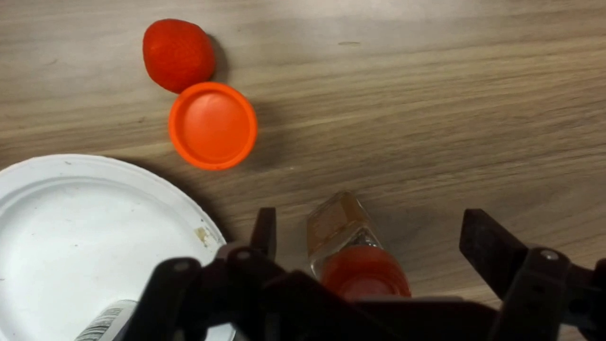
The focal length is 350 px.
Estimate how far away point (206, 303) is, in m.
0.110
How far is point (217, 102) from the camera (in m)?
0.201
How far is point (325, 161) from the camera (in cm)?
26.1
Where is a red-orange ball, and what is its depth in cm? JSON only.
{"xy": [177, 54], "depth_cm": 20.2}
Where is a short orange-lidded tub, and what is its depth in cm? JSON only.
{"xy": [213, 126], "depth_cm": 20.4}
